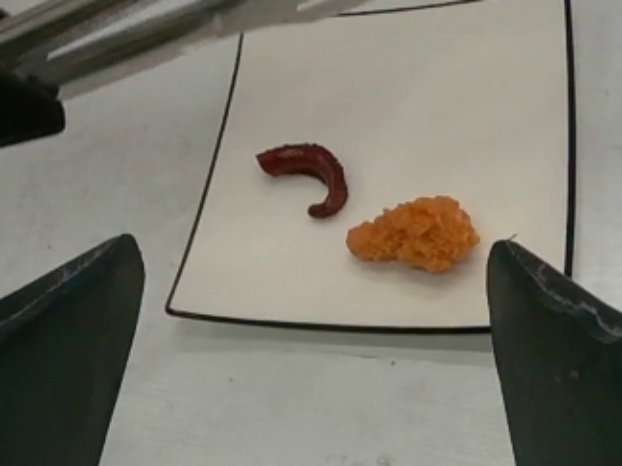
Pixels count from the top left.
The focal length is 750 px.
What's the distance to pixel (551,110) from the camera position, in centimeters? about 40.8 cm
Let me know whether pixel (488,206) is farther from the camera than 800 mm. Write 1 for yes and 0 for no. 0
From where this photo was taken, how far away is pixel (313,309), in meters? about 0.406 m
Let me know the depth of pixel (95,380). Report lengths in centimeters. about 12.7 cm
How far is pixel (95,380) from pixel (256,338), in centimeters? about 29.9 cm
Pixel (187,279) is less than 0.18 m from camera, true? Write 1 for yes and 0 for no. 0
